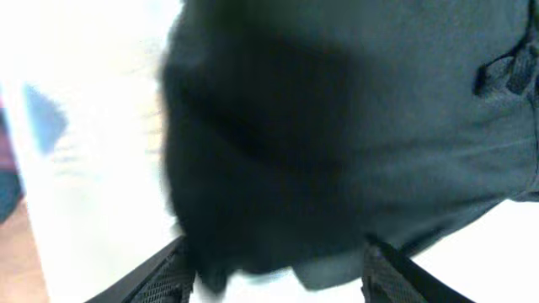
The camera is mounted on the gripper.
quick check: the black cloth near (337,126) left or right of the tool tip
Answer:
The answer is right.
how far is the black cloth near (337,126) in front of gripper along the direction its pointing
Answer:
Roughly 13.1 cm.
